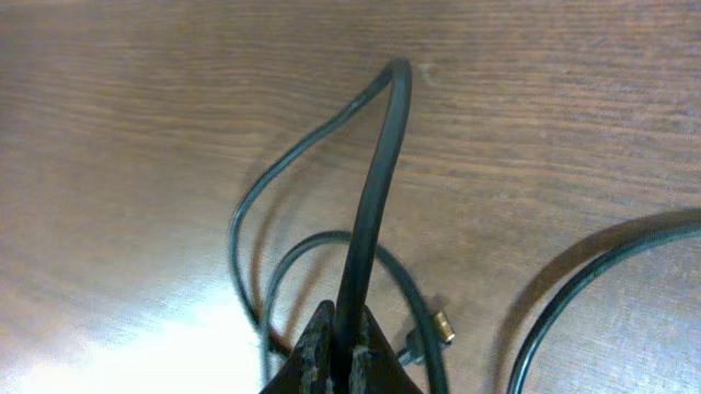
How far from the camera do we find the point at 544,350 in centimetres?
15.4

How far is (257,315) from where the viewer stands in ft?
0.734

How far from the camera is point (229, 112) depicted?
0.224 m

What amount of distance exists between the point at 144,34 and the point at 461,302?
27.5cm

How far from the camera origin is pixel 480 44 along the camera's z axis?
0.158 m

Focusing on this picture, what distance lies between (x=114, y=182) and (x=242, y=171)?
5.22 inches

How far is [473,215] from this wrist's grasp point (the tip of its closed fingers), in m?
0.094

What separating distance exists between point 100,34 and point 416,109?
265 millimetres

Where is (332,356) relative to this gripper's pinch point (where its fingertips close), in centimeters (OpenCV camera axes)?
(-0.3, -0.2, -2.3)

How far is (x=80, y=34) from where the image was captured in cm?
28.8

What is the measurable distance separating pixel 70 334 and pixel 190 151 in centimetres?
23.0

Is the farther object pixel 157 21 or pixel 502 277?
pixel 157 21

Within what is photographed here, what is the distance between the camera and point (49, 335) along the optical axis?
13.35 inches

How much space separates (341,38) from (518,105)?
95mm

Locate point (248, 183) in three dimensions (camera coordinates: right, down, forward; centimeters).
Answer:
(-6.2, -0.8, 22.1)

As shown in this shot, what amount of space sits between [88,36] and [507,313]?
35.7cm

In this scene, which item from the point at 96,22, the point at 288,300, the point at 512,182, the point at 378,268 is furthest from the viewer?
the point at 96,22

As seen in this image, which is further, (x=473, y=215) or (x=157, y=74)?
(x=157, y=74)

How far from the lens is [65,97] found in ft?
0.994

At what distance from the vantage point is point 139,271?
27.3cm

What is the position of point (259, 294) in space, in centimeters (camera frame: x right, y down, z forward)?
(-5.5, 6.2, 22.2)

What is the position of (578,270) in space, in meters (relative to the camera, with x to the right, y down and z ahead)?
(0.096, 0.031, 0.147)

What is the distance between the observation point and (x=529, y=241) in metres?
0.154

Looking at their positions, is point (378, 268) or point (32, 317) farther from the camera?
point (32, 317)

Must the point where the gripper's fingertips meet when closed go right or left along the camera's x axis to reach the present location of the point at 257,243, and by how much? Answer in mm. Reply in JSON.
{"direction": "left", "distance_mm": 55}

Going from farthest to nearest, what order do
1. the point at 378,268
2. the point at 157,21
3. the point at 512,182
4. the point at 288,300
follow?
the point at 157,21 → the point at 288,300 → the point at 378,268 → the point at 512,182

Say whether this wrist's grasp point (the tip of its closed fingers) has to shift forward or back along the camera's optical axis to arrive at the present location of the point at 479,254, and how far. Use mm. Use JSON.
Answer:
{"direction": "forward", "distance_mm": 69}
